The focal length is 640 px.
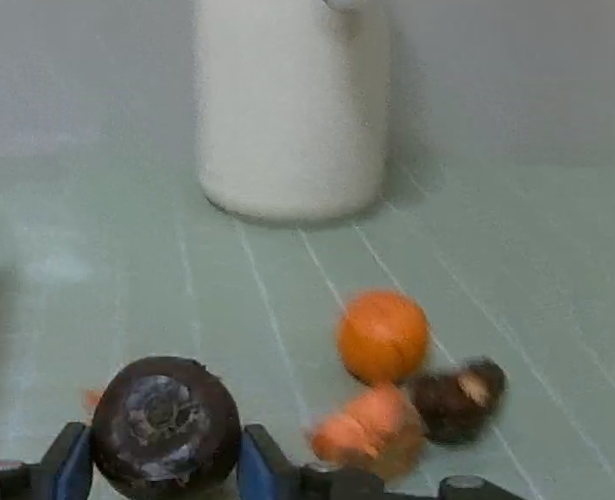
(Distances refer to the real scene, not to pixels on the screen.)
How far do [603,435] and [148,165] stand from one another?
1.305 feet

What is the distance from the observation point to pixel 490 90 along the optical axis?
22.19 inches

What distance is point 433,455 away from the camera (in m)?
0.227

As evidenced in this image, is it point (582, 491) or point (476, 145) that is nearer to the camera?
point (582, 491)

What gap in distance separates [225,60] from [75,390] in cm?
22.0

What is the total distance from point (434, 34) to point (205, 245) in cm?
29.7

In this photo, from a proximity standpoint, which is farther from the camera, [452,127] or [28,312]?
[452,127]

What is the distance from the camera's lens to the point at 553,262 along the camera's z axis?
0.387 meters

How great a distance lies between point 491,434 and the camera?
0.784 ft

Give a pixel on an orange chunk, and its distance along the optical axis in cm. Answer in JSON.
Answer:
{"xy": [358, 439], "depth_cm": 19.5}

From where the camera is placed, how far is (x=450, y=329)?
0.309 meters

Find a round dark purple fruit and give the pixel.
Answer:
[165, 431]

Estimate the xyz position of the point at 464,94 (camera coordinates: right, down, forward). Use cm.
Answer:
(14.5, -13.9, 56.0)

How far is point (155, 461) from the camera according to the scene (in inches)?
4.93

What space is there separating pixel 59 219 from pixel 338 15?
0.222 meters

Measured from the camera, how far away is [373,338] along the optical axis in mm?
251

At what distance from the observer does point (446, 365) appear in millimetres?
281

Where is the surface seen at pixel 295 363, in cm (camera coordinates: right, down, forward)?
(-0.4, 4.9, 27.5)

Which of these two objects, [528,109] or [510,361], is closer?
[510,361]
